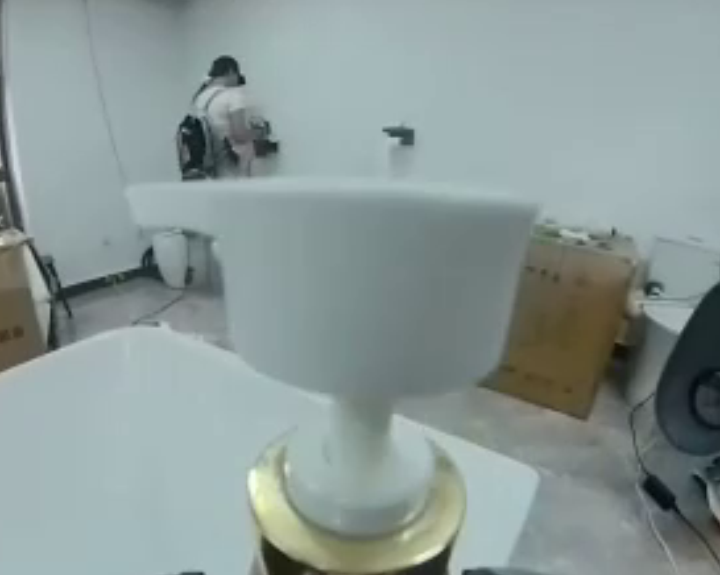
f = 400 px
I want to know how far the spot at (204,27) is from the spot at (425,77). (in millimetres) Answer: From the spot at (204,27) to the spot at (425,77) it is 2319 millimetres.
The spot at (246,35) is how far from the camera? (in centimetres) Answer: The distance from the camera to the spot at (246,35) is 315.4 centimetres.
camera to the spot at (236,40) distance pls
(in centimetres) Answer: The camera sees the spot at (236,40) at a depth of 322.5 centimetres.
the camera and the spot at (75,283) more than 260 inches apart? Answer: no
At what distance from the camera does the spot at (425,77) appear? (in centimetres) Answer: The distance between the lens and the spot at (425,77) is 245.9 centimetres.
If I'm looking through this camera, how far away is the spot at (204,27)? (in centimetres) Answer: The z-distance from the camera to the spot at (204,27) is 339.3 centimetres.
